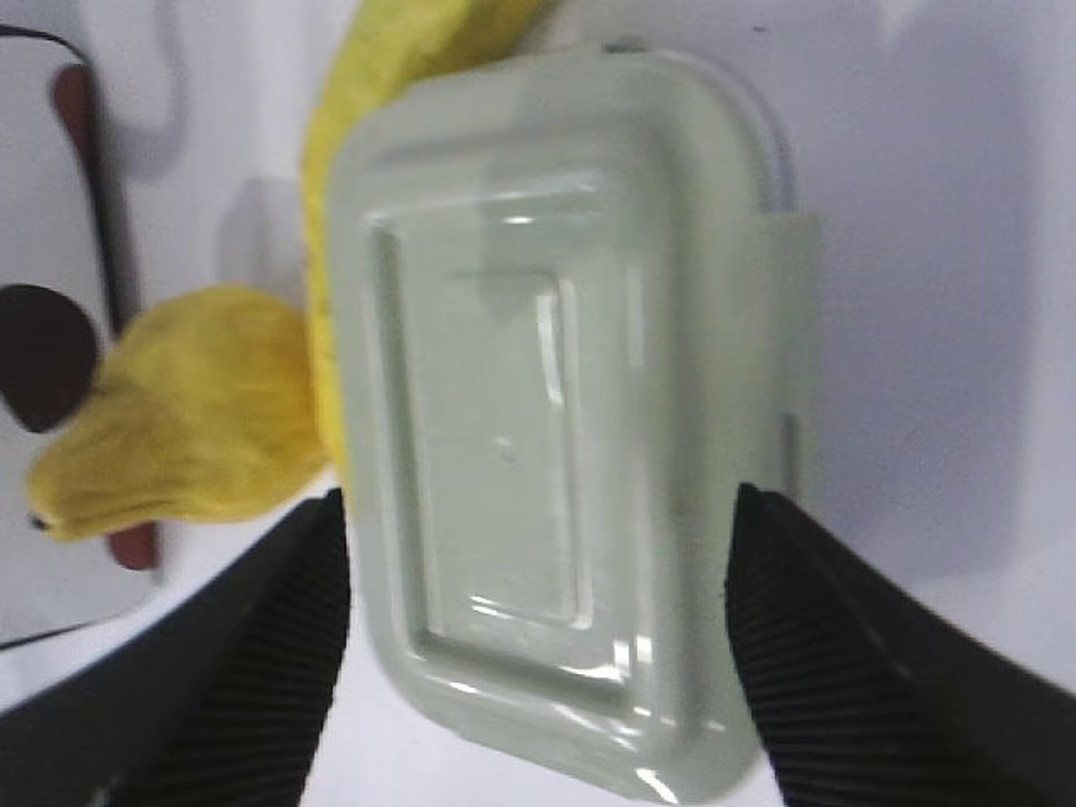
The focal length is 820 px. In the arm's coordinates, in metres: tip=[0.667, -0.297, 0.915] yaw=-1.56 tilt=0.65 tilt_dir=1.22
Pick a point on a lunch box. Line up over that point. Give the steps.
Lunch box: at (564, 437)
Where the gripper would land: (653, 472)
Error right in the picture ≈ -0.020 m
Error up in the picture ≈ 0.004 m
Picture right, in the arm's axes = (cos(yaw), sin(yaw)) = (cos(-1.56), sin(-1.56)) = (0.011, -1.000)
Picture up, in the arm's axes = (-sin(yaw), cos(yaw)) = (1.000, 0.011)
Move = error right × picture right + error up × picture up = -0.020 × (0.011, -1.000) + 0.004 × (1.000, 0.011) = (0.004, 0.020) m
New position = tip + move = (0.667, -0.297) + (0.004, 0.020) = (0.671, -0.277) m
Distance to move = √(0.004² + 0.020²) = 0.02040 m
Lined up already (within 0.02 m)? 0.02040 ≥ 0.02, so no
